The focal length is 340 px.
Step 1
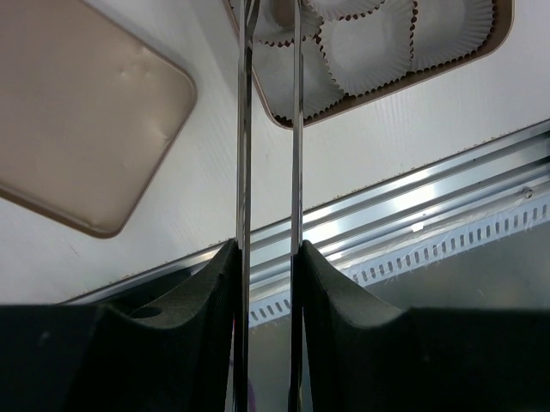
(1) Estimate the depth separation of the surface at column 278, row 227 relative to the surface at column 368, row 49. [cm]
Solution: 8.6 centimetres
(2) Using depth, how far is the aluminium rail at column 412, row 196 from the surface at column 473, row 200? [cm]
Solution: 7.2 centimetres
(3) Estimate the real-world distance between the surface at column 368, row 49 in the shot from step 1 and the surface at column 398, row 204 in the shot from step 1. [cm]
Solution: 16.4 centimetres
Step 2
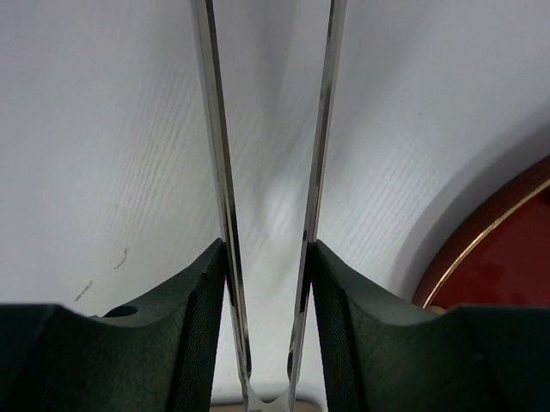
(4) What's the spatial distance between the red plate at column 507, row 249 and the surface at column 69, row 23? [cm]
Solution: 25.6 centimetres
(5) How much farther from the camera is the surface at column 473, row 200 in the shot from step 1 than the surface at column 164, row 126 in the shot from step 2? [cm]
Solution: 19.8 centimetres
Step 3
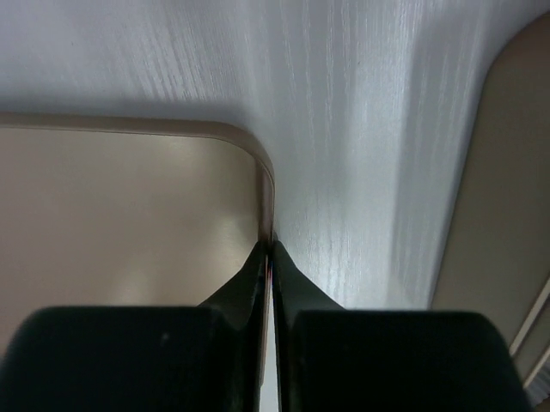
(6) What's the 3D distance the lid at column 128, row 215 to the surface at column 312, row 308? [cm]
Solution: 8.9 centimetres
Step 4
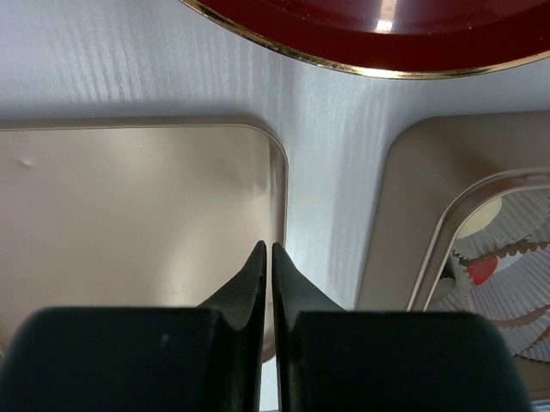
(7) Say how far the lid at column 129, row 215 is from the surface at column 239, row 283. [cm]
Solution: 10.1 centimetres
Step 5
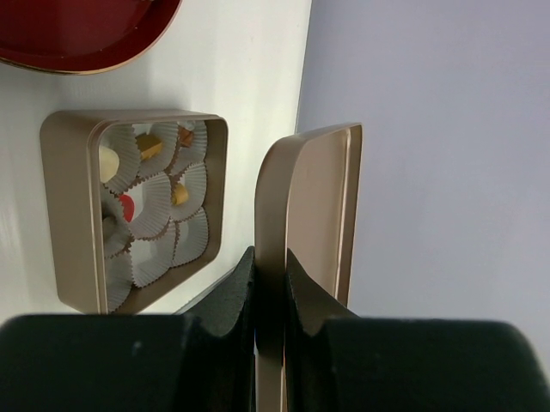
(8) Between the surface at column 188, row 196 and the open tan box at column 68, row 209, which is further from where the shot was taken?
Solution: the surface at column 188, row 196
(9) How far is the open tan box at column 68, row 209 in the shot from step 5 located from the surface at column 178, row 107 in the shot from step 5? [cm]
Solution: 18.1 centimetres
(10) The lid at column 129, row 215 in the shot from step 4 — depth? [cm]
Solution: 17.1 centimetres
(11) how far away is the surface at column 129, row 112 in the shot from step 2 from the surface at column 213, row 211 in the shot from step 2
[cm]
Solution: 6.7 centimetres
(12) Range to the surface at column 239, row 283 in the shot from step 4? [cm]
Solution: 9.6 centimetres
